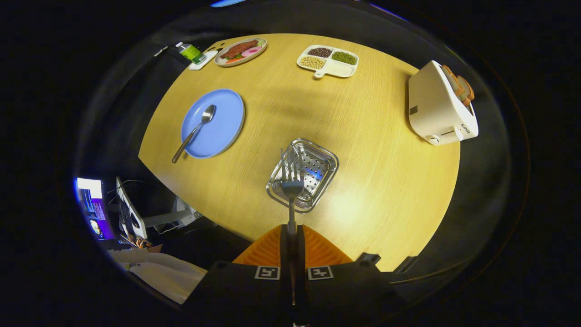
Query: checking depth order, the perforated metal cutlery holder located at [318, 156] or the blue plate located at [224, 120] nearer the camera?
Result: the perforated metal cutlery holder
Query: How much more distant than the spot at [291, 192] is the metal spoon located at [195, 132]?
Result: 0.172 m
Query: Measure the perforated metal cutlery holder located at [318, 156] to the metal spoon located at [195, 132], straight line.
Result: 0.336 m
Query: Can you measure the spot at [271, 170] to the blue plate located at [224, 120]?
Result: 0.195 m
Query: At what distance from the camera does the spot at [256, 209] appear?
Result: 0.307 m
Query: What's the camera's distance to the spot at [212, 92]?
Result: 0.311 m
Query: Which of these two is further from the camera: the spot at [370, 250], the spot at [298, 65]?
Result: the spot at [298, 65]
